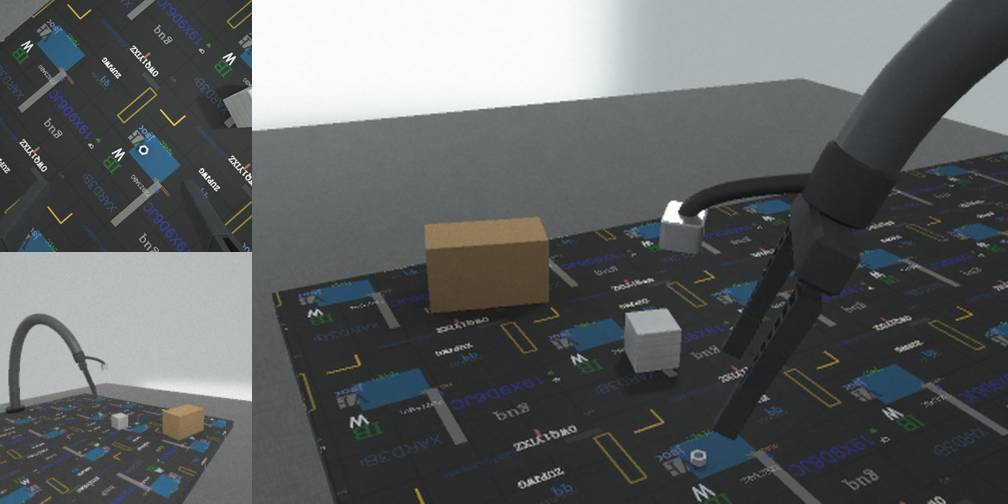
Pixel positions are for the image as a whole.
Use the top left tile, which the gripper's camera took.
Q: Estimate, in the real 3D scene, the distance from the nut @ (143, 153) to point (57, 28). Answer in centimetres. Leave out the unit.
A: 24.0
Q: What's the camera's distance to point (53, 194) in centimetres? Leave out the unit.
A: 21.3
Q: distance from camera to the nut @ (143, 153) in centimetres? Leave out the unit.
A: 20.3
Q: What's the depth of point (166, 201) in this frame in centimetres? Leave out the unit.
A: 20.4
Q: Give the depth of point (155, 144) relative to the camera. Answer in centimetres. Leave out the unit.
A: 20.8
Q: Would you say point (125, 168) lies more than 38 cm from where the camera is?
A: no
